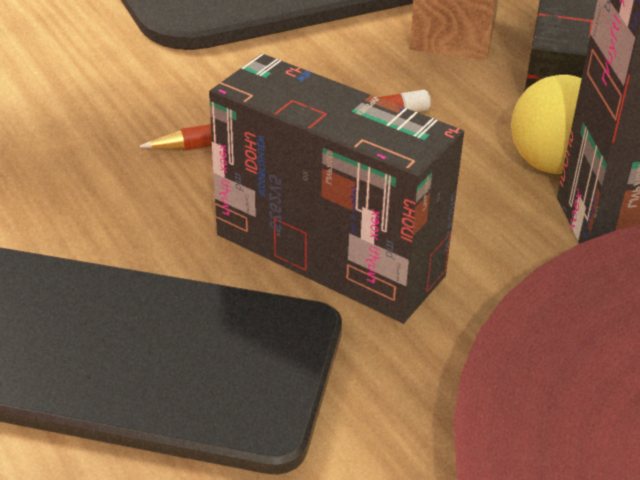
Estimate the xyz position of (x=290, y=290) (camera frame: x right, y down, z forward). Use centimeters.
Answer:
(-1.1, 1.8, 39.3)

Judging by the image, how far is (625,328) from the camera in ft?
1.204

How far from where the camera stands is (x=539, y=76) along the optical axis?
1.565ft

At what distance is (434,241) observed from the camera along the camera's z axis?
374 mm

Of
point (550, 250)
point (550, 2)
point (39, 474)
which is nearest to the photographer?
point (39, 474)

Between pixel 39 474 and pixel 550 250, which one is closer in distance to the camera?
pixel 39 474

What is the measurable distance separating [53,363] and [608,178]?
201 mm

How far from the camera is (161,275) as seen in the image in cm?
38.6

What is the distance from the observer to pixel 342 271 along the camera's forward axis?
384mm

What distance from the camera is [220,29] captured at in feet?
1.686

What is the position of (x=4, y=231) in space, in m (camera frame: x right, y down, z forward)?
(-0.120, -0.003, 0.415)

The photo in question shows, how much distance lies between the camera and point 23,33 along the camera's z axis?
52.5cm

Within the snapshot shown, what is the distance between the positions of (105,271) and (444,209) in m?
0.122

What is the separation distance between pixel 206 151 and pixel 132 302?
10.1 centimetres

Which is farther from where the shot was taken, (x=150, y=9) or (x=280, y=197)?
(x=150, y=9)

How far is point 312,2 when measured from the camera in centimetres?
53.4

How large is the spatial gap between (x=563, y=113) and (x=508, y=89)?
0.078 meters
